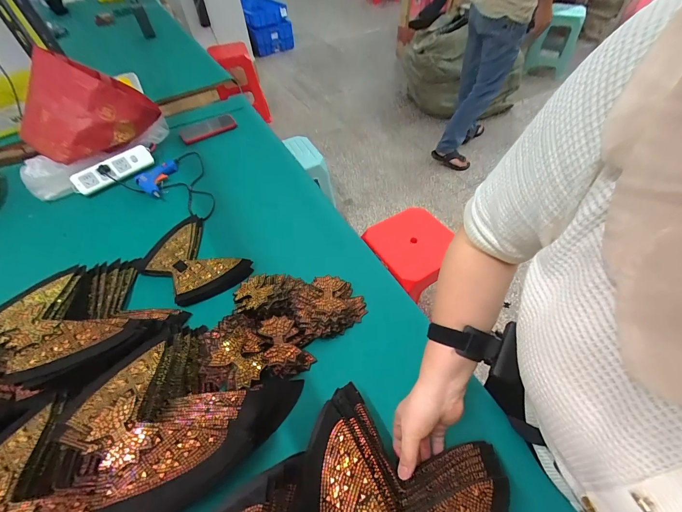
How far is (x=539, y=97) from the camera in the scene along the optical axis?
6.976ft

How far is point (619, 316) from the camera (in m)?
0.179

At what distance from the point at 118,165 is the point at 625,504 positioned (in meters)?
1.051

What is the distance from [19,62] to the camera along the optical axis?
77.4 cm

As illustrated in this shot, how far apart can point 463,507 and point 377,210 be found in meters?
1.487

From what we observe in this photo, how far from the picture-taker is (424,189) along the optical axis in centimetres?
176.9

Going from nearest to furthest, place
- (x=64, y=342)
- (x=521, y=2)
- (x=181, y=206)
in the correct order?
(x=64, y=342) < (x=181, y=206) < (x=521, y=2)

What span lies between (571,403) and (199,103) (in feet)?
4.410

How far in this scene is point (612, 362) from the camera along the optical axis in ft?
0.630

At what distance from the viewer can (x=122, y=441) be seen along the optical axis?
1.192 ft

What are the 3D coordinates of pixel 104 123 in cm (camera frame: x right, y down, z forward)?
(-55.9, -31.2, 74.4)

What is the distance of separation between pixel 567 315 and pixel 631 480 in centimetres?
10.1

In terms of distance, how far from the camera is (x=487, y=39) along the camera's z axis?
148.1cm

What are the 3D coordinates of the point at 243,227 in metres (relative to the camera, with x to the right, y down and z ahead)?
(-0.238, -0.071, 0.773)

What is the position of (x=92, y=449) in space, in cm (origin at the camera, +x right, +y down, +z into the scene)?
(-28.6, 22.3, 36.2)

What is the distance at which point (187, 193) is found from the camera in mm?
794

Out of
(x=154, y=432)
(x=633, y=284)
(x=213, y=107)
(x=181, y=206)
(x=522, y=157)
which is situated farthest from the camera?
(x=213, y=107)

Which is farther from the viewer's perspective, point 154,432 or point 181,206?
point 181,206

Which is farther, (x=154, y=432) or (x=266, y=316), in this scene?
(x=266, y=316)

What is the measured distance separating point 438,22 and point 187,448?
7.974ft

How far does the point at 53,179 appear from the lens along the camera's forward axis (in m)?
0.767

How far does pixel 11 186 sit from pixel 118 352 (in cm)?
69.1

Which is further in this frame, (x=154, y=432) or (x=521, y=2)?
(x=521, y=2)
